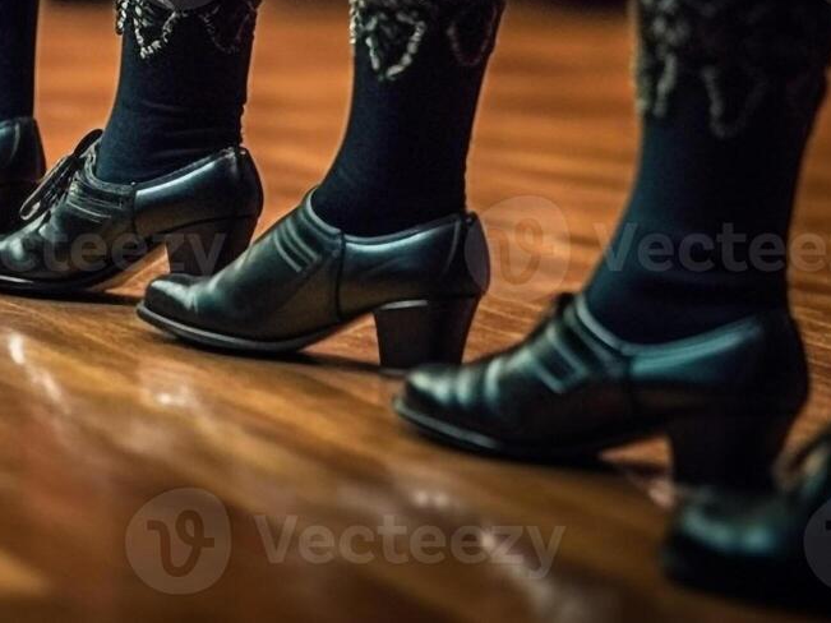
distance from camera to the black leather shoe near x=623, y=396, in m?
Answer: Looks like 1.679 m.
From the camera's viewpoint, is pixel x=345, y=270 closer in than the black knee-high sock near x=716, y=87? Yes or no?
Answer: no
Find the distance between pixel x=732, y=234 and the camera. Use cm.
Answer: Approximately 167.3 cm.
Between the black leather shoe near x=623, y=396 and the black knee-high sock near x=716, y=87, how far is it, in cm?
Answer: approx 17.7 cm
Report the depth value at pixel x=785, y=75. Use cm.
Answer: It's roughly 164.7 cm from the lens.
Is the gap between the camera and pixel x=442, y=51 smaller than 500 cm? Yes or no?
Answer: yes
